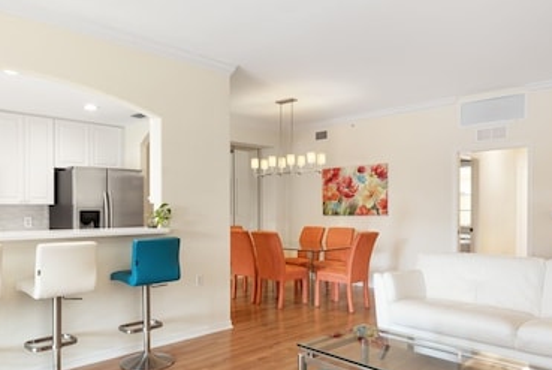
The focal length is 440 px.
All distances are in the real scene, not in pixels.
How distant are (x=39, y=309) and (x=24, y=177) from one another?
3.00 metres

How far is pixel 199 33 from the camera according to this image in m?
3.66

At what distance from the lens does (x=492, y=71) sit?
16.4 ft

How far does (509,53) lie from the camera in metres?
4.42

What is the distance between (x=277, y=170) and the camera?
279 inches

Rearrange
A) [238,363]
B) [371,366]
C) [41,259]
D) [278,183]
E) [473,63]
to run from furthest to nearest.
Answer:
1. [278,183]
2. [473,63]
3. [238,363]
4. [41,259]
5. [371,366]

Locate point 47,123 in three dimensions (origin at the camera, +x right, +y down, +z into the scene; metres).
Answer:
(-3.12, -0.83, 5.70)

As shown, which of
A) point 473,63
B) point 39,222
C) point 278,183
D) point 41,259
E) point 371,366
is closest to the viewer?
point 371,366

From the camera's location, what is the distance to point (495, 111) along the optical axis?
19.0 feet

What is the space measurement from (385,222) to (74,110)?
469cm

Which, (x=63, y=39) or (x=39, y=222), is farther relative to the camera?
(x=39, y=222)

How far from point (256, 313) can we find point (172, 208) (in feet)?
5.98

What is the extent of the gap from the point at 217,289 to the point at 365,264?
2102 mm

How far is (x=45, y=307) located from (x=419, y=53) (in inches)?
157

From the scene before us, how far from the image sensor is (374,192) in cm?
684

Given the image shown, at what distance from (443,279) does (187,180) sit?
7.99ft

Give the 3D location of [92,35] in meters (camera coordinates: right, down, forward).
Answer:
(-1.48, -1.20, 3.42)

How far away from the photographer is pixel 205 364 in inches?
134

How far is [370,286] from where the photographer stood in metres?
6.58

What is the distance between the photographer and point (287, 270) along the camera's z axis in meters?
5.53

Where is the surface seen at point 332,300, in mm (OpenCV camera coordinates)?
(735, 1544, 5865)

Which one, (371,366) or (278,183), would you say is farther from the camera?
(278,183)

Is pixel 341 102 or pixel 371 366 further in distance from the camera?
pixel 341 102
